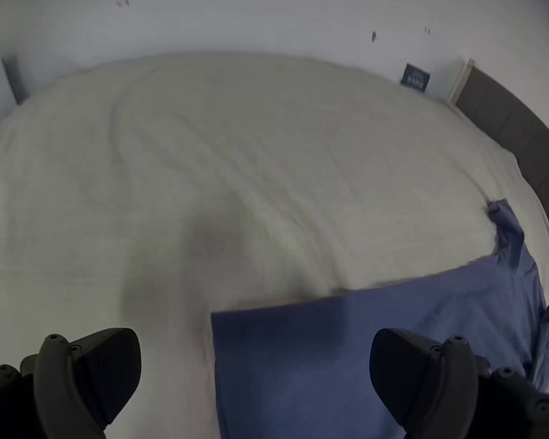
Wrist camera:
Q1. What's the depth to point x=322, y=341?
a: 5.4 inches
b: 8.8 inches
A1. a: 5.4 inches

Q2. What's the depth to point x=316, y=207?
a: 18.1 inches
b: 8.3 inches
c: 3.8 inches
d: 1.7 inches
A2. b: 8.3 inches

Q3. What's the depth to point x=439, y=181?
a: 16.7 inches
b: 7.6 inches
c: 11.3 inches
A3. c: 11.3 inches

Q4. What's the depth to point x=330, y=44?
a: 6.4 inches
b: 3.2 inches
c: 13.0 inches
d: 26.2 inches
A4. d: 26.2 inches

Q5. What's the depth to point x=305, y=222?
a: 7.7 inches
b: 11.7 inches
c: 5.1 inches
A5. a: 7.7 inches

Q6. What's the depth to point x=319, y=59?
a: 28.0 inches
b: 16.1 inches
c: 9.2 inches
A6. a: 28.0 inches

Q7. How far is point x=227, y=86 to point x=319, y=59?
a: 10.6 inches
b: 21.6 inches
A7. b: 21.6 inches

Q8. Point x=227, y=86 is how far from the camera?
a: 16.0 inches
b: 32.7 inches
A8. a: 16.0 inches

